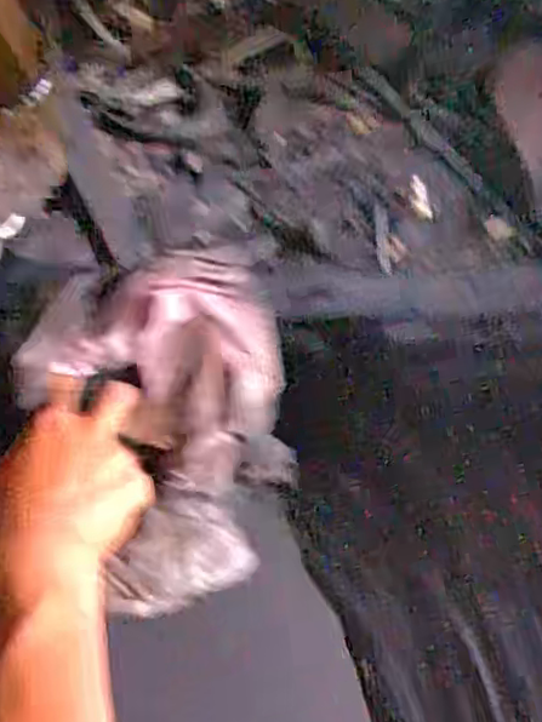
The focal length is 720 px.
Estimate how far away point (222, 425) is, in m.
0.45
